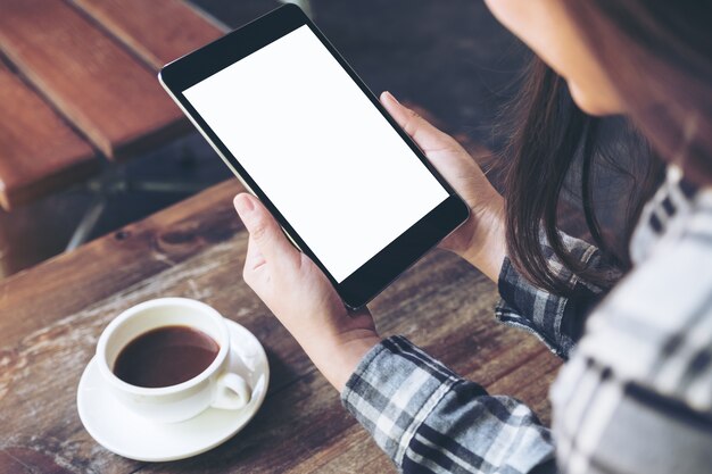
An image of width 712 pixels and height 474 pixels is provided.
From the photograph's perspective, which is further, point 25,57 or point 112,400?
point 25,57

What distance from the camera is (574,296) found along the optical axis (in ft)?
2.56

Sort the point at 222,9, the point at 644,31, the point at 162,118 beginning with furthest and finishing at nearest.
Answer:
the point at 222,9
the point at 162,118
the point at 644,31

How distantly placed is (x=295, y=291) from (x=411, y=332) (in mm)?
162

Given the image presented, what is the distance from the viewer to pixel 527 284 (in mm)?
794

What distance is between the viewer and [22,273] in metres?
0.87

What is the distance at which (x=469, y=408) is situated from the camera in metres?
0.63

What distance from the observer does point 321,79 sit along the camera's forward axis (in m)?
0.79

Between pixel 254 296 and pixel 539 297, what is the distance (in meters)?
0.30

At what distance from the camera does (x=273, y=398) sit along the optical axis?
747 millimetres

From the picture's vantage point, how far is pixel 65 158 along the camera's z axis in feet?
4.09

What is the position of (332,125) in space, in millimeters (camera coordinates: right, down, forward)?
(-23, -112, 787)

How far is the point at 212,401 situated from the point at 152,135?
711 mm

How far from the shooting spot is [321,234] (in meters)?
0.75

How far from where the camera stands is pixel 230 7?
2.59 metres

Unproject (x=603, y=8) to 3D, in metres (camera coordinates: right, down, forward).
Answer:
(0.13, -0.12, 0.41)

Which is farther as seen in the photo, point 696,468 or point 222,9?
point 222,9

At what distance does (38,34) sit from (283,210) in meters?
0.97

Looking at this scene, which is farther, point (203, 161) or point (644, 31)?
point (203, 161)

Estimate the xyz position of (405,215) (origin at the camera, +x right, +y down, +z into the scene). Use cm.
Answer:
(5, -2, 79)

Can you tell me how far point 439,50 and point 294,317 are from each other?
1.86 m

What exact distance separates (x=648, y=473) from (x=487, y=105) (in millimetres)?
1854

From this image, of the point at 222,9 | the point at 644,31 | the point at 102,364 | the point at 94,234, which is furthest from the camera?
the point at 222,9
